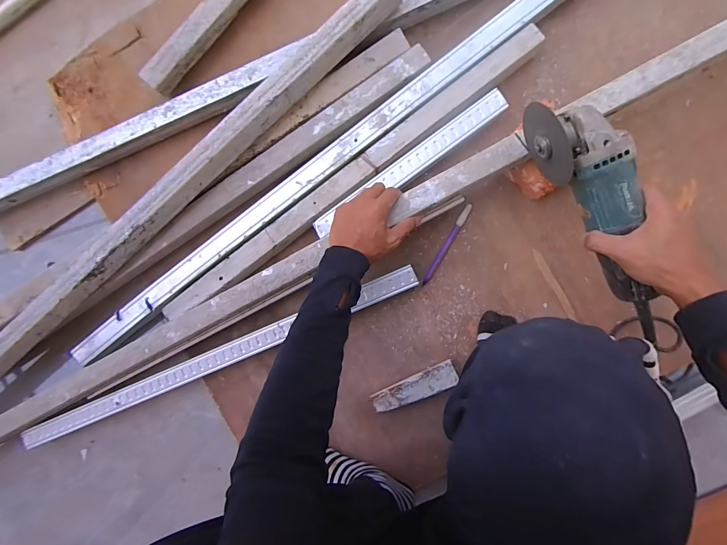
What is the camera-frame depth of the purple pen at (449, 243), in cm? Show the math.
Opposite edges: (471, 203), (424, 285)
True size parallel to the image plane: about 15.4 cm
Size in the image = sqrt((471 - 424)^2 + (285 - 203)^2) = 95 px
Focal length: about 340 px
Distance = focal length * true size / size in the image = 340 * 15.4 / 95 = 55.1 cm
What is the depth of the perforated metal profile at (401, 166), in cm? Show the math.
Opposite edges: (317, 235), (504, 97)
True size parallel to the image plane: about 35.6 cm
Size in the image = sqrt((504 - 317)^2 + (235 - 97)^2) = 232 px
Distance = focal length * true size / size in the image = 340 * 35.6 / 232 = 52.2 cm
